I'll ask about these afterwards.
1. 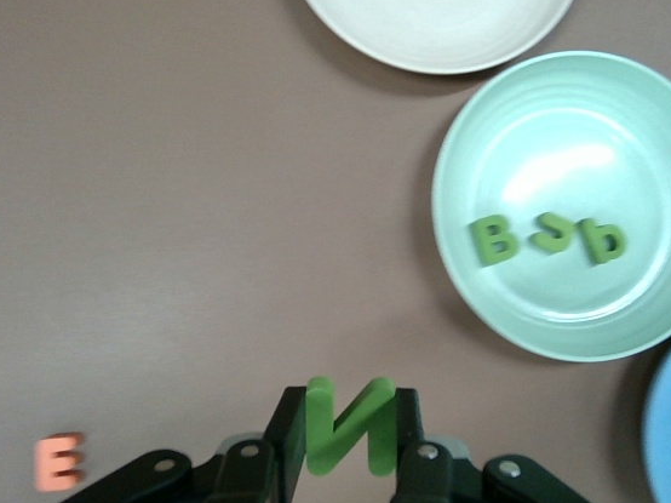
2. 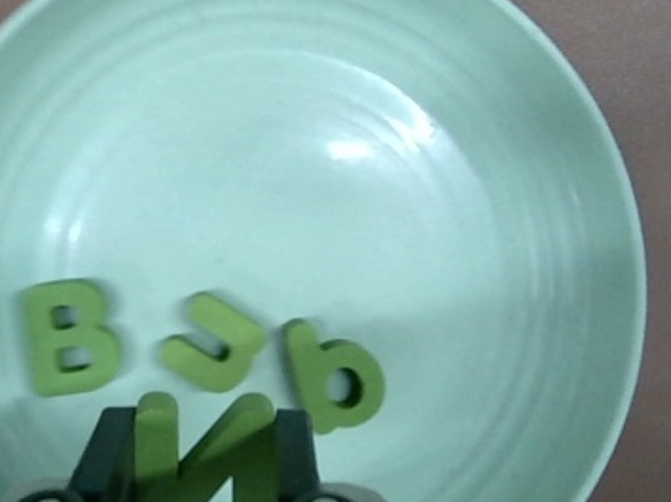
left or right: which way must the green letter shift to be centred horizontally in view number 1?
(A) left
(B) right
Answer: A
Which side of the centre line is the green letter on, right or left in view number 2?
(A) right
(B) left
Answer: B
